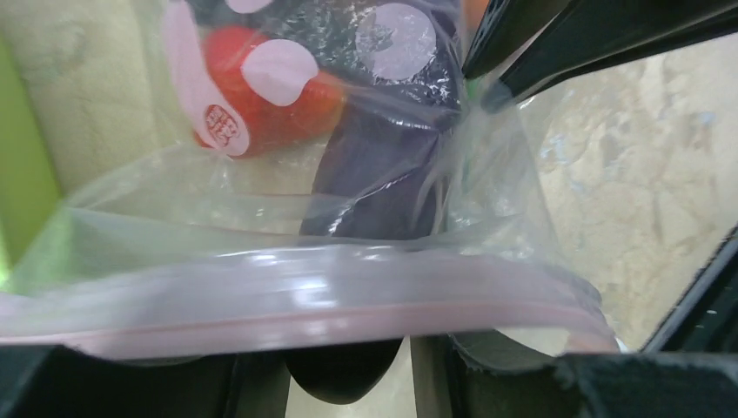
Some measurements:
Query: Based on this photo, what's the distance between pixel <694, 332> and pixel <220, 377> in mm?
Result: approximately 285 mm
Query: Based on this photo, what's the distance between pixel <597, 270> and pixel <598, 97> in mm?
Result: approximately 111 mm
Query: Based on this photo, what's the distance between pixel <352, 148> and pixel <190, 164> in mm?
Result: approximately 126 mm
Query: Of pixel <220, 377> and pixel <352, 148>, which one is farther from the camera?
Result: pixel <352, 148>
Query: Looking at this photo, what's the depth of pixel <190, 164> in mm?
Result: approximately 205 mm
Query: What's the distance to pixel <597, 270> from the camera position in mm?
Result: approximately 229 mm
